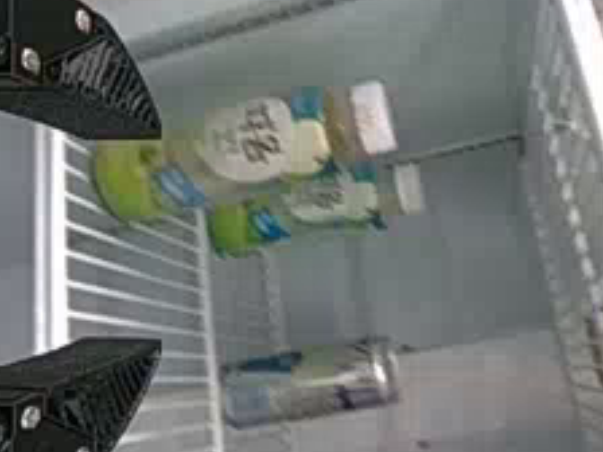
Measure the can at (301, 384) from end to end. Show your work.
True size: about 13.0 cm
Endpoints: (224, 395), (395, 371)
Apparent size = sqrt((395 - 224)^2 + (395 - 371)^2) = 173 px
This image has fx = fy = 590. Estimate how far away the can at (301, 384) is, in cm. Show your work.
Distance from the camera = focal length * true size / apparent size = 590 * 13.0 / 173 = 44.3 cm
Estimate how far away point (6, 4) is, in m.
0.12
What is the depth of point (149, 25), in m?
0.34
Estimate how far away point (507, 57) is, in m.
0.44
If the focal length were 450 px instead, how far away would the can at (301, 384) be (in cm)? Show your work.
Distance from the camera = focal length * true size / apparent size = 450 * 13.0 / 173 = 33.8 cm
